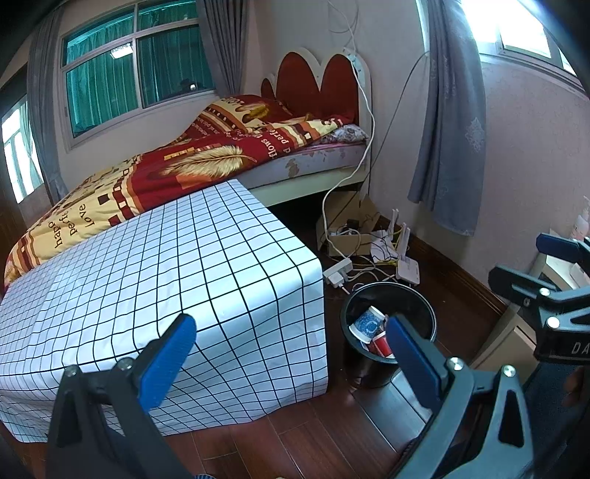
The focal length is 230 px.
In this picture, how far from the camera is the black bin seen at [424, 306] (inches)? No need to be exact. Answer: Maybe 19 inches.
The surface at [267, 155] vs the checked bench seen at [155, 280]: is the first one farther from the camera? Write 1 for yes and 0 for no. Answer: 1
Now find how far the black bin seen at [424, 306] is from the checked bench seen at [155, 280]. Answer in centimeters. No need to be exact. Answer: It's about 61 centimeters.
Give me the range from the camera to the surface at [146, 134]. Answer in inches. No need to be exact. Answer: 62 inches.
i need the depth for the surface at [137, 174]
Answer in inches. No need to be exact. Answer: Close to 28 inches.
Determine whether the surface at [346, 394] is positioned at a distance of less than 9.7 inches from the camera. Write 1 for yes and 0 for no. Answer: 0
